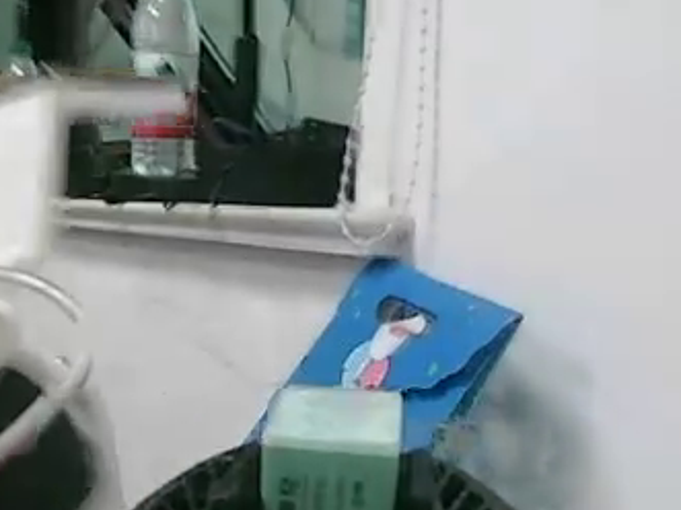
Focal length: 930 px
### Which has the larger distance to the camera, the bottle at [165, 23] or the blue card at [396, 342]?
the bottle

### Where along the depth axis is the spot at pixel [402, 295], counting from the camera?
approx. 59cm

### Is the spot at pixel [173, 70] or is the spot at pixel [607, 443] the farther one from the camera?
the spot at pixel [173, 70]

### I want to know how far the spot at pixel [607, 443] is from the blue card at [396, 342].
approx. 14cm

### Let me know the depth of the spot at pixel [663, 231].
approx. 50cm

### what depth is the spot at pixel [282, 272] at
approx. 75cm

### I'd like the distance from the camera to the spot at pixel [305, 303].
approx. 72cm

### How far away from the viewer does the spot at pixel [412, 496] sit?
approx. 12cm

